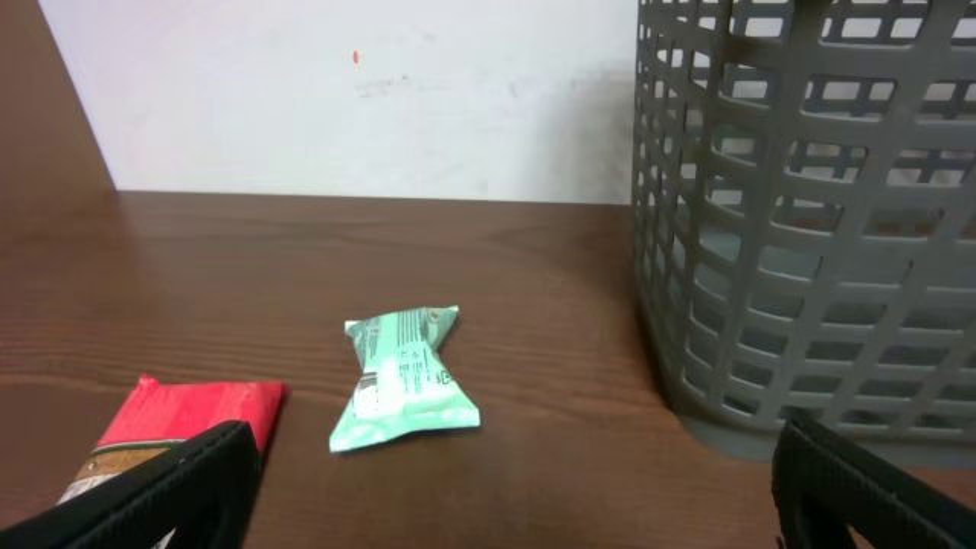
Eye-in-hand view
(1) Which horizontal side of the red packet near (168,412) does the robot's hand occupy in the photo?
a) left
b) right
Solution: b
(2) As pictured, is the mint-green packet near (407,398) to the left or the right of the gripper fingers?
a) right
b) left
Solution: b
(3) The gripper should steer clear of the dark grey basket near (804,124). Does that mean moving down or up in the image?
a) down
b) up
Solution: a
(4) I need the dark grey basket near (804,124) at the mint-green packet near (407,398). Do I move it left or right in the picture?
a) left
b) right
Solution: a
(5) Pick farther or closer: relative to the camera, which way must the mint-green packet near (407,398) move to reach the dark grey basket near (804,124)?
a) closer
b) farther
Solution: a
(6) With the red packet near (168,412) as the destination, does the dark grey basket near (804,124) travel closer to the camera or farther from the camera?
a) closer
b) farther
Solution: b
